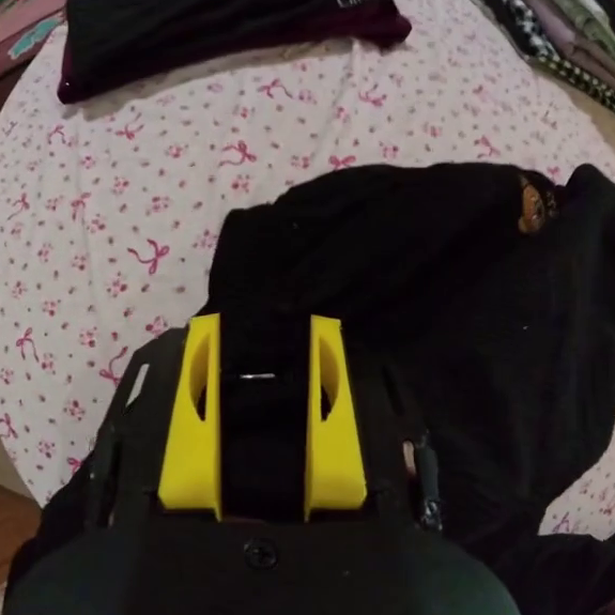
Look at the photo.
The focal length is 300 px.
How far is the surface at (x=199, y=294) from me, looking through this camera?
21.1 centimeters.
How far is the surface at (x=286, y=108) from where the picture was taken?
24.3 centimeters.
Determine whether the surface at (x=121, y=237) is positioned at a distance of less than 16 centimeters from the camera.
No.
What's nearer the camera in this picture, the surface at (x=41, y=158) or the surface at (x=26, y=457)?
The surface at (x=26, y=457).
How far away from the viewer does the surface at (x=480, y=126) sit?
25.8 centimeters.
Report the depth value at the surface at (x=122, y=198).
22.1 centimeters.
